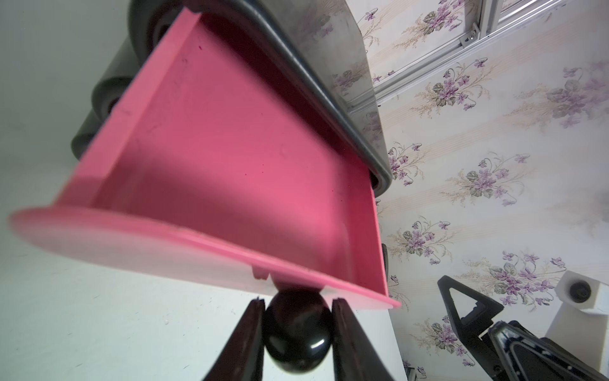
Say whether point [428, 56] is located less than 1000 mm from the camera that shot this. yep
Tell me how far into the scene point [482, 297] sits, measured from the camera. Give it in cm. 27.3 cm
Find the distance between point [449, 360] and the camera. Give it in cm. 55.8 cm
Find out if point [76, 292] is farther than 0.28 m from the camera nope
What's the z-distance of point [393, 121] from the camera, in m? 0.646 m
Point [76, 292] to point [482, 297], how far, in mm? 414 mm
